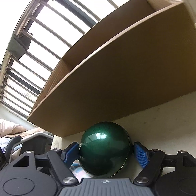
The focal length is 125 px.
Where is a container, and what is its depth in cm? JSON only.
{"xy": [104, 148], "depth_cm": 11.4}
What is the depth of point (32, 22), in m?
0.519
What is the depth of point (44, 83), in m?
0.888
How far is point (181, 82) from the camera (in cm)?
12.9
